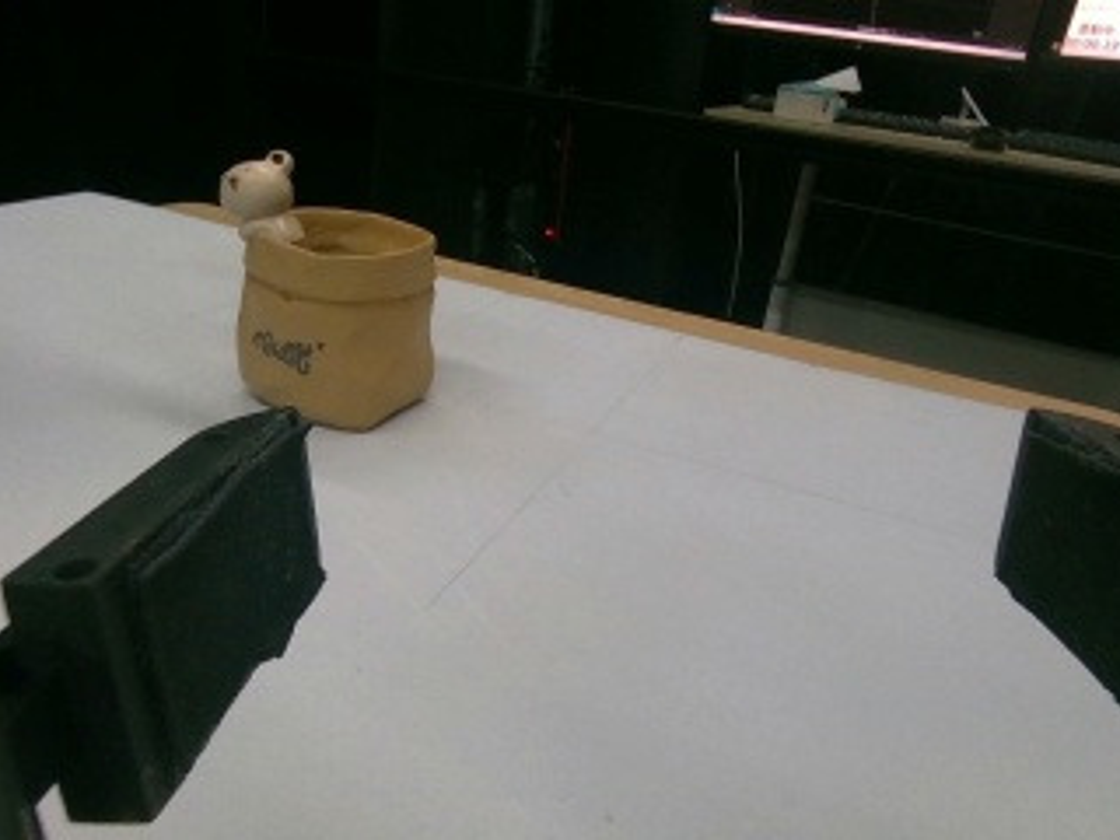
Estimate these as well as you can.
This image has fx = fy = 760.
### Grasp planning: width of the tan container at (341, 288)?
The span of the tan container at (341, 288) from edge to edge is 7.8 cm.

